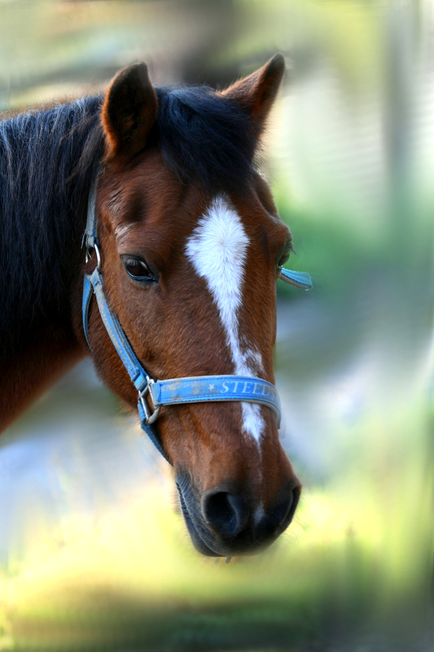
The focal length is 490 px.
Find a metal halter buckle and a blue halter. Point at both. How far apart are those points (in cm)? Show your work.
Metal halter buckle: at (146, 406), depth ≈ 65.6 cm
Blue halter: at (172, 385), depth ≈ 60.3 cm
Difference in the image plane ≈ 5.3 cm
Depth difference = 65.6 - 60.3 = 5.3 cm
Distance = √(difference in the image plane² + depth difference²) = √(5.3² + 5.3²) = 7.5 cm
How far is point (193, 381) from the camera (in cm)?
58.0
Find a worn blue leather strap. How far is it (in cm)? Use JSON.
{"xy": [215, 391], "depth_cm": 55.5}
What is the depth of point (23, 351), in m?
0.788
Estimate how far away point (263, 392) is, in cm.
55.5
